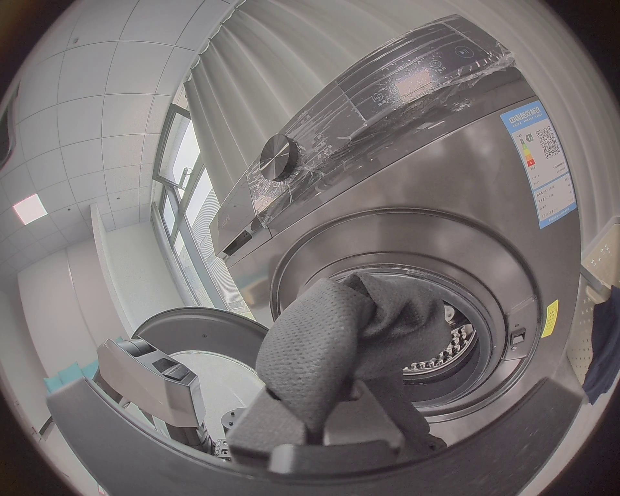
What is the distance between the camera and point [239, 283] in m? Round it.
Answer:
Roughly 0.37 m from the viewpoint.
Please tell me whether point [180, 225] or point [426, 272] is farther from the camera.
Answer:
Point [180, 225] is further.
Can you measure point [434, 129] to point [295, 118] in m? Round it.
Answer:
Estimated: 0.16 m.
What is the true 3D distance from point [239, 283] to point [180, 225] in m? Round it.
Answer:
About 2.67 m, straight-line.
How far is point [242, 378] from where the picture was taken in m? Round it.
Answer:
It's 0.26 m away.
